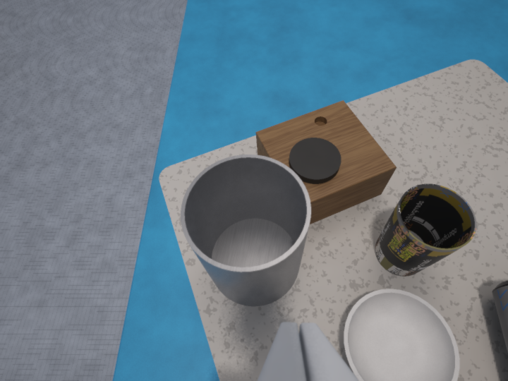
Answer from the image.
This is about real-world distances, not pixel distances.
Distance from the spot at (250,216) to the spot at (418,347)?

approximately 7.0in

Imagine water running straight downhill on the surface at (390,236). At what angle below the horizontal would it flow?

approximately 87 degrees

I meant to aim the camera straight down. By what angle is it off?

approximately 30 degrees

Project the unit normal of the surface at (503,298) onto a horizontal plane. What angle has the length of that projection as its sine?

approximately 87 degrees

